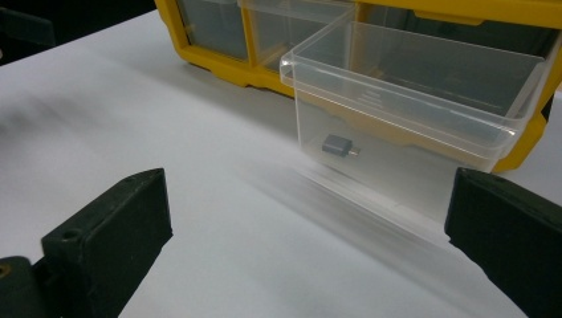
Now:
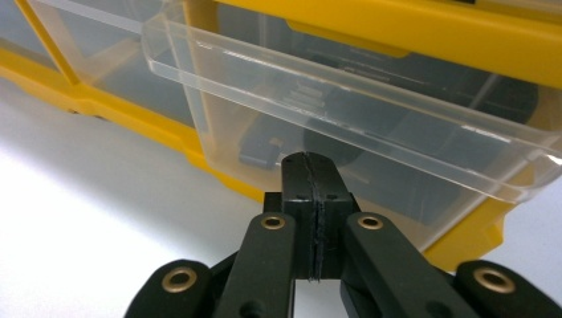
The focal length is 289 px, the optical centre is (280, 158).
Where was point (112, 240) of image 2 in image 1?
[283, 149]
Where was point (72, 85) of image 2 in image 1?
[252, 68]
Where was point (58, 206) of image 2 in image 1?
[249, 132]
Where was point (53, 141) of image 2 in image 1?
[237, 101]
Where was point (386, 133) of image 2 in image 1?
[467, 61]
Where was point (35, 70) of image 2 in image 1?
[228, 60]
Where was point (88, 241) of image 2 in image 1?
[270, 149]
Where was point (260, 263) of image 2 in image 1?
on the gripper
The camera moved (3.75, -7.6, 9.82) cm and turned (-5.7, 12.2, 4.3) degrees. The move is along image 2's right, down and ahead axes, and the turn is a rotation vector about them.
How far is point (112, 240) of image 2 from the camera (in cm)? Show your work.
Same point in image 1: (283, 149)
Lens distortion: small
Corrected for the turn = (283, 149) rotated by (5.7, -12.2, -4.3) degrees = (219, 122)
Parallax in y = 122 - 240 = -118 px
Pixels from centre = 122 - 158 = -36 px
Depth = (focal length · move down - pixels from centre · move ahead) / parallax = (289 · (-7.6) - (-36) · 9.82) / (-118) = (-2196.4 - (-353.52)) / (-118) = -1842.88 / (-118) = 15.6 cm
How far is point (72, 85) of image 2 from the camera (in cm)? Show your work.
Same point in image 1: (252, 68)
Lens distortion: small
Corrected for the turn = (252, 68) rotated by (5.7, -12.2, -4.3) degrees = (177, 35)
Parallax in x = 177 - 72 = 105 px
Pixels from centre = 177 - 280 = -103 px
Depth = (focal length · move right - pixels from centre · move ahead) / parallax = (289 · 3.75 - (-103) · 9.82) / 105 = (1083.75 - (-1011.46)) / 105 = 2095.21 / 105 = 20.0 cm
